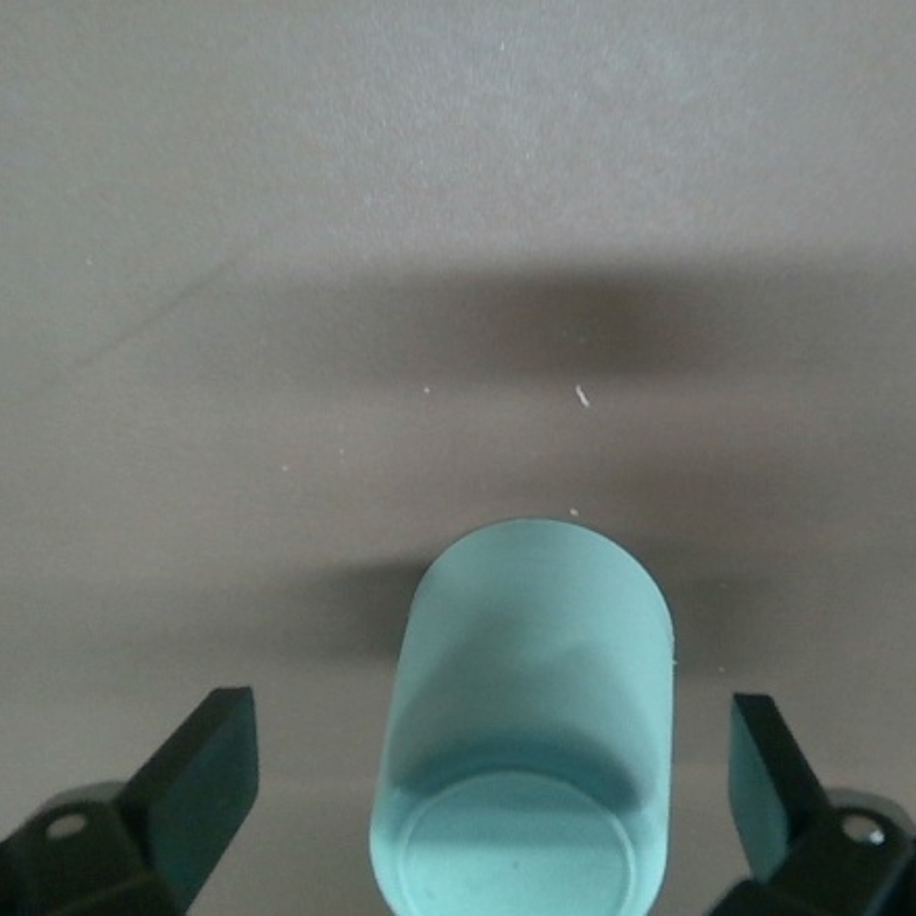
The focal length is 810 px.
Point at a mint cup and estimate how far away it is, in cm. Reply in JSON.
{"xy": [523, 779], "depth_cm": 14.0}
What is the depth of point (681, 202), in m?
0.197
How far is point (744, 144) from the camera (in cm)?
19.3
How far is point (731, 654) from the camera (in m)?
0.227
